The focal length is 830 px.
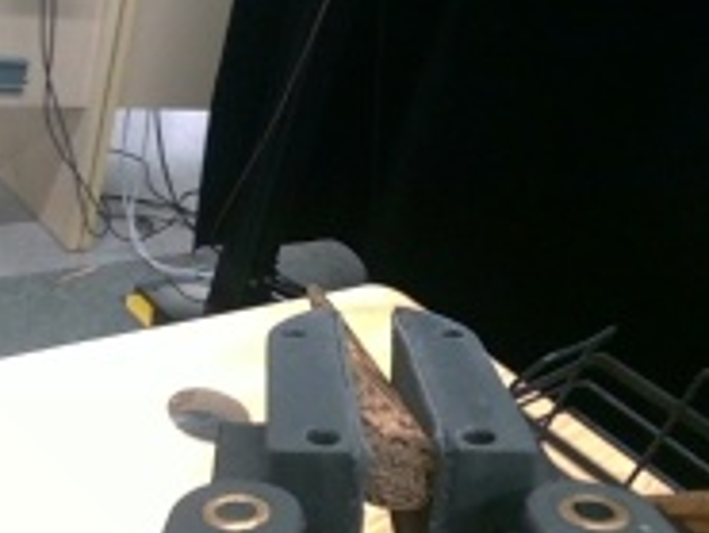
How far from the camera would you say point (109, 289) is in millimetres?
1664

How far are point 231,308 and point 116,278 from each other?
0.266 metres

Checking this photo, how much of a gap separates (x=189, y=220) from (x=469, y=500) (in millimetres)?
1971

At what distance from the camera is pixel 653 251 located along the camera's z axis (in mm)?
1275

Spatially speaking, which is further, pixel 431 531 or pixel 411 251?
pixel 411 251

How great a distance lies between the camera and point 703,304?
4.009 ft

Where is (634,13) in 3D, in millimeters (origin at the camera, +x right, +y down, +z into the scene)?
(402, -365, 1281)

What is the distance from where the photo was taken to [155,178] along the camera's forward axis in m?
2.071

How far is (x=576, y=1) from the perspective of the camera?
1348mm

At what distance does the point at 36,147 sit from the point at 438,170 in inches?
34.78

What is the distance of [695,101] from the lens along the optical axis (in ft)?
4.017

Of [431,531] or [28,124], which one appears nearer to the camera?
[431,531]

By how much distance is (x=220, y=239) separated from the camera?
5.309 feet

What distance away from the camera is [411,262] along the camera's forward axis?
1.620 metres

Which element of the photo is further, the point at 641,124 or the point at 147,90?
the point at 147,90

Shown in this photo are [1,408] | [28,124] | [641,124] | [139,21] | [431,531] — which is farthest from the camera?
[28,124]

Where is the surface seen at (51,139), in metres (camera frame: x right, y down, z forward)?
(-0.600, -0.249, 1.616)

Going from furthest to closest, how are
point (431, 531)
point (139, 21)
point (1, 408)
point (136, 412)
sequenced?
point (139, 21), point (136, 412), point (1, 408), point (431, 531)

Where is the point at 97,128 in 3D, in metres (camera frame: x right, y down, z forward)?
(-0.510, -0.271, 1.629)

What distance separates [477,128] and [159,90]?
654 millimetres

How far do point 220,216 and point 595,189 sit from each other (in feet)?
2.245

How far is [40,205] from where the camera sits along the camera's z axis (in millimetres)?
1806

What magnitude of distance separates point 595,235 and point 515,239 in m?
0.148
